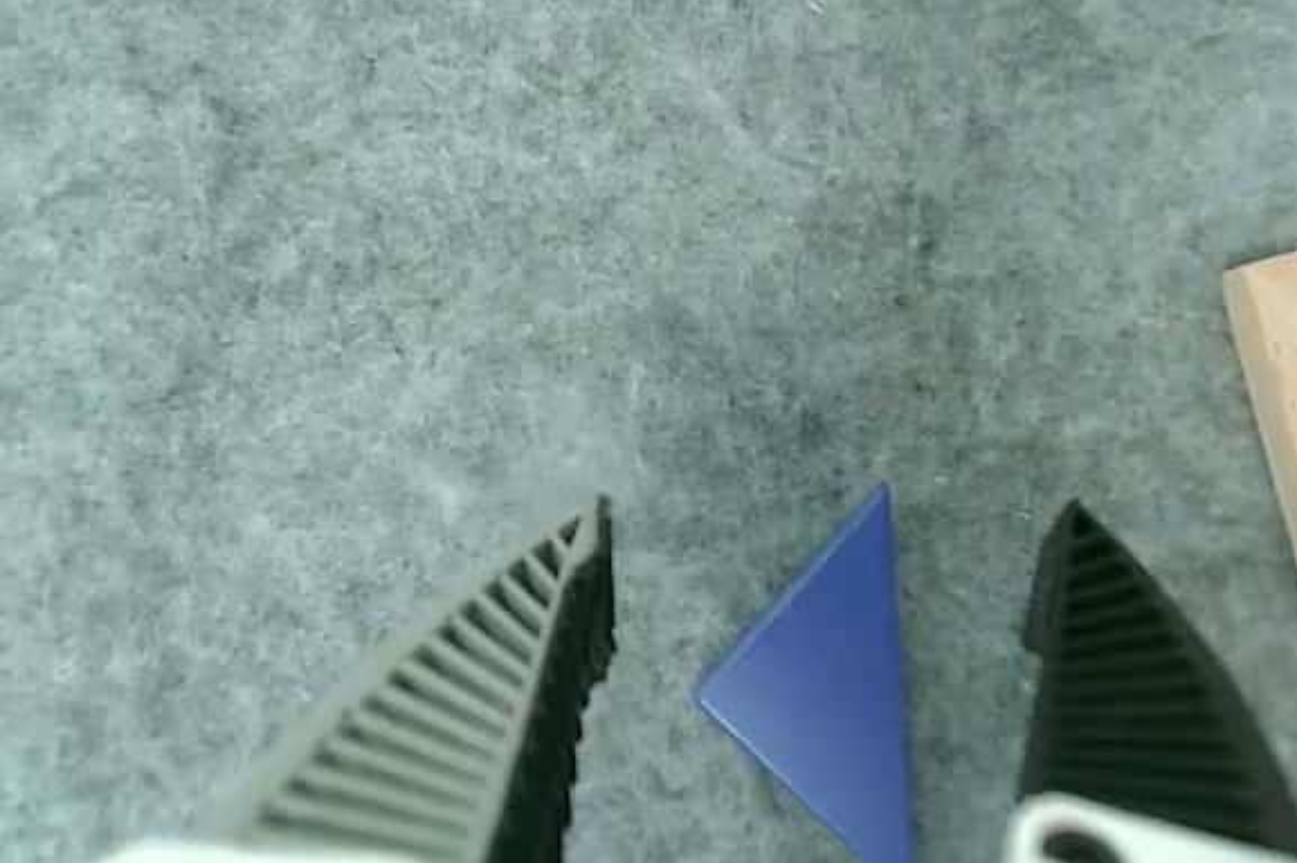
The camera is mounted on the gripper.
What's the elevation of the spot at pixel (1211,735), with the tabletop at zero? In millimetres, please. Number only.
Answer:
89
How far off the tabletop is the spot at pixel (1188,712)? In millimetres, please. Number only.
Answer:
86
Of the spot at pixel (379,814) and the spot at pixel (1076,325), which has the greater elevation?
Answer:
spot at pixel (379,814)
